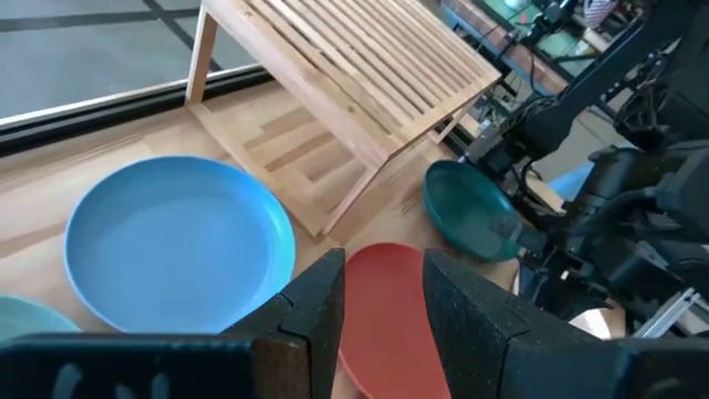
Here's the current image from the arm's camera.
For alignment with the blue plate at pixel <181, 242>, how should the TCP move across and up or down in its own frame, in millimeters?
188 mm to the left / 105 mm down

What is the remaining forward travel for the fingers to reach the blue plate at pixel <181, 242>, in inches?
8.9 in

